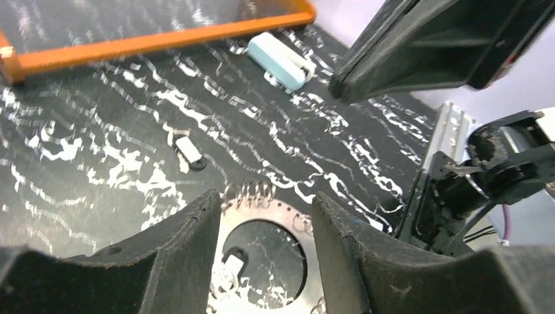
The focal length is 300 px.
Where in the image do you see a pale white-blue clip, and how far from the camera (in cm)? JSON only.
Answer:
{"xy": [278, 60], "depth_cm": 44.3}

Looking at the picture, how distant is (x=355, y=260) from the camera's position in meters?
0.075

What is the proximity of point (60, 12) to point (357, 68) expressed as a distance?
41.2 cm

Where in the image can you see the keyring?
[286,217]

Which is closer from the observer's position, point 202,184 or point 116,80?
point 202,184

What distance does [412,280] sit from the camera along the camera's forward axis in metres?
0.047

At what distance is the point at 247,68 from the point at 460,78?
0.334 meters

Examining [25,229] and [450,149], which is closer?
[25,229]

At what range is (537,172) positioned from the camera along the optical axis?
12.77 inches

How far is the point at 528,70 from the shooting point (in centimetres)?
54.1

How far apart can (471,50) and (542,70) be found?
53.7 centimetres

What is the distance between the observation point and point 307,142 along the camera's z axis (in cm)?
40.3

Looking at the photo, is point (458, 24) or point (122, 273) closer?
point (122, 273)

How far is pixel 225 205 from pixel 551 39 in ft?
1.959

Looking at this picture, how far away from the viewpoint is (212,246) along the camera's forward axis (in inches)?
5.08

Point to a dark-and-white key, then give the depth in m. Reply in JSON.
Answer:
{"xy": [188, 152], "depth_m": 0.316}

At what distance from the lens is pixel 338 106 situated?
483 mm

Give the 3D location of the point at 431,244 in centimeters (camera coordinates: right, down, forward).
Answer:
(19.4, 11.0, 37.6)

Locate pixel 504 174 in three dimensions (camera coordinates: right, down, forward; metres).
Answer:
(0.255, 0.019, 0.337)

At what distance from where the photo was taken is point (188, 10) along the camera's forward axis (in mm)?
472
